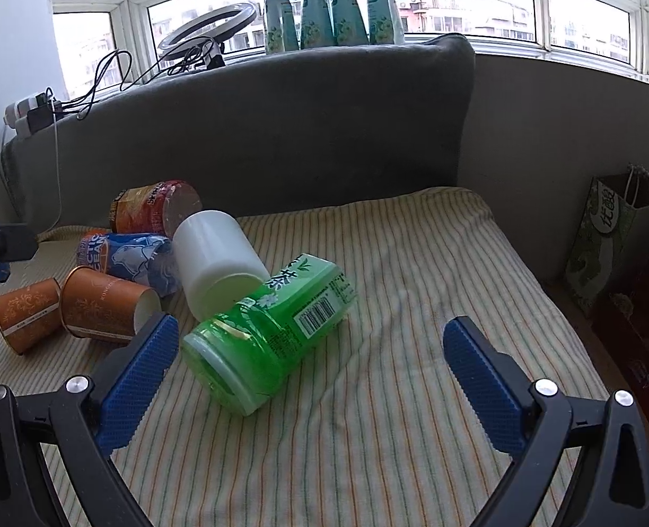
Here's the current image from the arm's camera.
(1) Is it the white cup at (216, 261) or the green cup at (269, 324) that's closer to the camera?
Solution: green cup
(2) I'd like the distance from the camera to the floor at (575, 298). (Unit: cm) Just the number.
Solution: 50.1
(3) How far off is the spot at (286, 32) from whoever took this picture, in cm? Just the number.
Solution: 44.0
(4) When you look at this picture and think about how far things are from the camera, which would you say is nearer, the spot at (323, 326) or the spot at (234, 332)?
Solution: spot at (234, 332)
